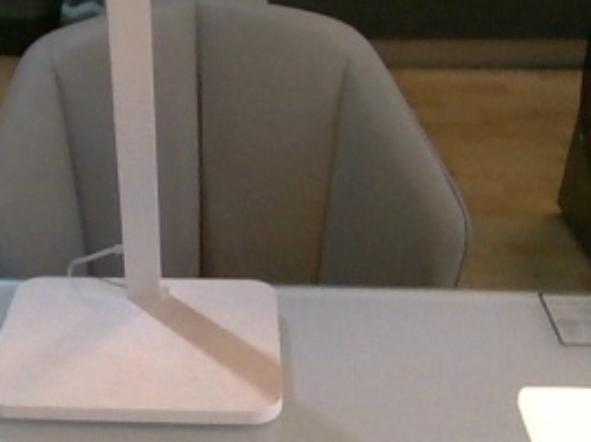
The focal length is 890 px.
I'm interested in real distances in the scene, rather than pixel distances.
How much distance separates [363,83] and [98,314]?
387 millimetres

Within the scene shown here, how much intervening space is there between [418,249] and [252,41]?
0.907 ft

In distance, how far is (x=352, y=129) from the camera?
940 mm

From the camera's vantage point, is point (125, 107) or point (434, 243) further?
point (434, 243)

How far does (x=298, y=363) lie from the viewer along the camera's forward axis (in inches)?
27.78

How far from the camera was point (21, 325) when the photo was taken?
691 mm

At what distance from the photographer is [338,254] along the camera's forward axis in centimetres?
97.5

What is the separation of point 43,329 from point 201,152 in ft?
1.17

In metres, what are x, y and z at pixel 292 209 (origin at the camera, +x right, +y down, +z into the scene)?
(-0.006, -0.011, 0.984)

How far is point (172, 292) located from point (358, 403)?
18.7 cm

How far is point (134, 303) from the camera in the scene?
727mm

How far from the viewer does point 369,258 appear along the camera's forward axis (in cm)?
95.3

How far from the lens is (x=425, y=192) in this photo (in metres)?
0.91

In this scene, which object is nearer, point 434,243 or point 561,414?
point 561,414

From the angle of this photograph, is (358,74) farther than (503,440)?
Yes

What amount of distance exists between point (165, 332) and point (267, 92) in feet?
1.14

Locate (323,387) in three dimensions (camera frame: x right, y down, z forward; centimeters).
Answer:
(2.0, 12.8, 68.3)

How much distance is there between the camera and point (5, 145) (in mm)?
878

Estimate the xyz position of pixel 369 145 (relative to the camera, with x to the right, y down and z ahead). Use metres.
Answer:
(0.073, -0.076, 0.931)

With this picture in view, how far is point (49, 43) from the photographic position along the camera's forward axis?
0.93m

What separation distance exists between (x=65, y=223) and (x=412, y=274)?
1.187 feet
